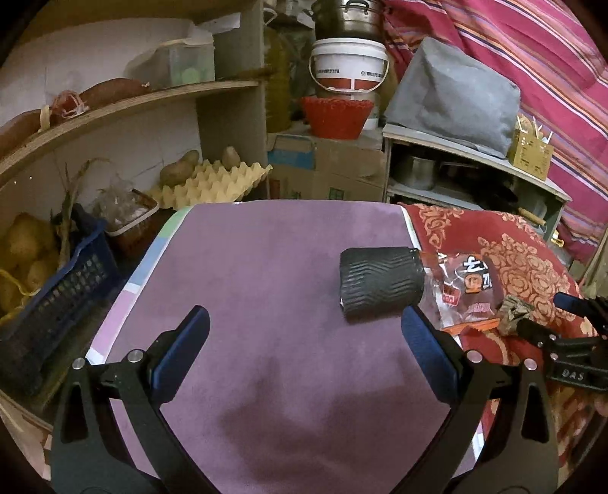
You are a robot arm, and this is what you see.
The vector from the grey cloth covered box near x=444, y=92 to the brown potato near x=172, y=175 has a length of 88.5 centimeters.
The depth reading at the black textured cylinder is 18.7 centimeters.
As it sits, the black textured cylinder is 5.1 centimeters tall.
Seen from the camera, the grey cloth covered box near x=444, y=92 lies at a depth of 55.9 centimeters.
